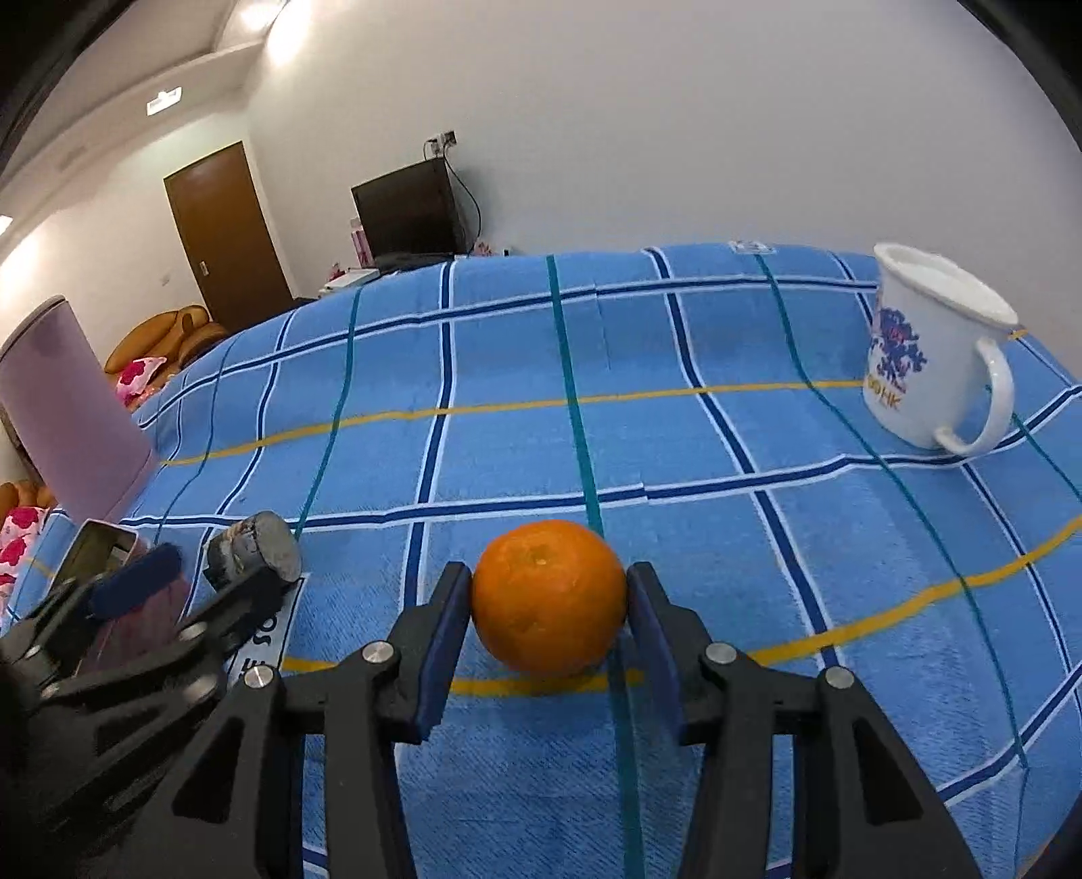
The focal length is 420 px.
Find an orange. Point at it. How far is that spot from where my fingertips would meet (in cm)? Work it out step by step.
Where the fingertips would meet: at (549, 580), depth ≈ 12.9 cm
Orange: at (550, 587), depth ≈ 10.2 cm
Forward = object depth − fingertip depth = 10.2 − 12.9 = -2.7 cm
Right of the fingertips ≈ 0.0 cm
Down from the fingertips ≈ -0.6 cm
Straight-line distance = √(forward² + right² + down²) = √((-2.7)² + 0.0² + (-0.6)²) = 2.8 cm
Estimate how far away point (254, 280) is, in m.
3.094
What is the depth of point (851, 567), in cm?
12.9
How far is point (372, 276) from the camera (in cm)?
186.3
